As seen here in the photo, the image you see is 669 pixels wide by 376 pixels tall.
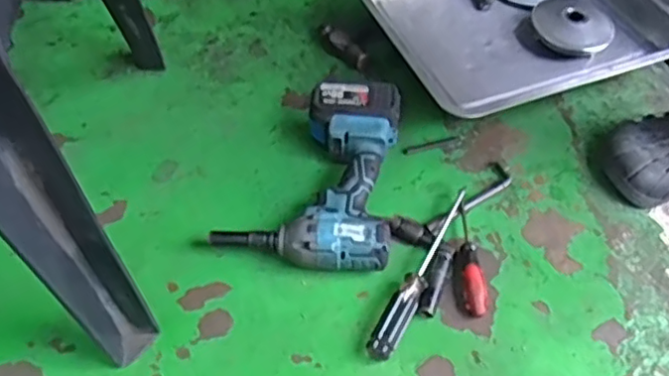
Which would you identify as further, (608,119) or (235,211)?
(608,119)

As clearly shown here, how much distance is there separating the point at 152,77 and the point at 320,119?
28.6 centimetres

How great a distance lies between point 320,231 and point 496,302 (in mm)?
213

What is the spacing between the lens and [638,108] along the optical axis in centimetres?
91.9

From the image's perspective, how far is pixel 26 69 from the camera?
3.097 feet

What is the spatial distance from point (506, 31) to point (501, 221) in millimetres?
352

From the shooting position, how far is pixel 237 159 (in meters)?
0.84

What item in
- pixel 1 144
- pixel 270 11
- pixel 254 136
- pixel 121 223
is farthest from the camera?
pixel 270 11

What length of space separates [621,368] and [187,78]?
676 millimetres

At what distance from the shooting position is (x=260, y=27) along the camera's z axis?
1.01 m

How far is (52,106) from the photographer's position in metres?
0.89

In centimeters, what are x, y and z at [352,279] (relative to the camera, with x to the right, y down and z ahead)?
(2.1, 10.5, 72.8)

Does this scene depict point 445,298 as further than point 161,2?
No

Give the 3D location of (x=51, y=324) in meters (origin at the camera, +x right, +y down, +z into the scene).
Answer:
(-0.311, 0.151, 0.694)

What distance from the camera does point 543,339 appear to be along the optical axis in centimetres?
68.4

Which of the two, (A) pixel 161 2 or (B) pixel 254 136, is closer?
(B) pixel 254 136

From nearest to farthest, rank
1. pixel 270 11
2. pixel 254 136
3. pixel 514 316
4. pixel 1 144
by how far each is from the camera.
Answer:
pixel 1 144, pixel 514 316, pixel 254 136, pixel 270 11

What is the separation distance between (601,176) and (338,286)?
364 millimetres

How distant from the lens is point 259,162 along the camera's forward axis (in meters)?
0.84

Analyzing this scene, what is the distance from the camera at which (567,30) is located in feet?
3.10

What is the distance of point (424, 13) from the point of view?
0.99m

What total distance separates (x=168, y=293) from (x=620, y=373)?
0.49 m

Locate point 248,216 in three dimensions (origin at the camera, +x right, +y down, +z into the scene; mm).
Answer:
(-107, 36, 786)
